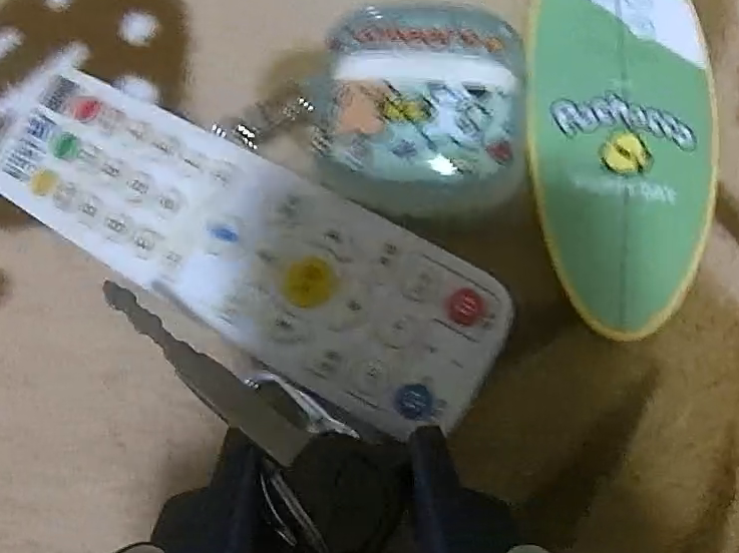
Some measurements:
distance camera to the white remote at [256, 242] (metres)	0.14
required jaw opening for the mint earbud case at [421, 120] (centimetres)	5
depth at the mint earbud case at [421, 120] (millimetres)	138
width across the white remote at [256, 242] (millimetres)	42
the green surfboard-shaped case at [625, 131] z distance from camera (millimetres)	146
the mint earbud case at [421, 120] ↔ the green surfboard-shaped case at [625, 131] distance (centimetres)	6
